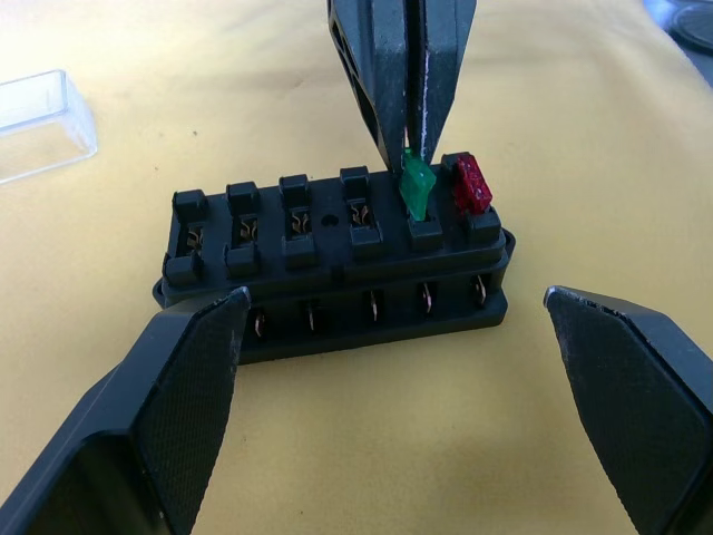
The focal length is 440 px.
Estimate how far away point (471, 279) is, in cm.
11.7
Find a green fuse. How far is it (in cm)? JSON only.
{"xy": [414, 185], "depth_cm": 10.8}
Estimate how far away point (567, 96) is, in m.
0.190
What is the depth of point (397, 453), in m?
0.106
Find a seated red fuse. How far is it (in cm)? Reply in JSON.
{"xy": [468, 184], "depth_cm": 11.3}
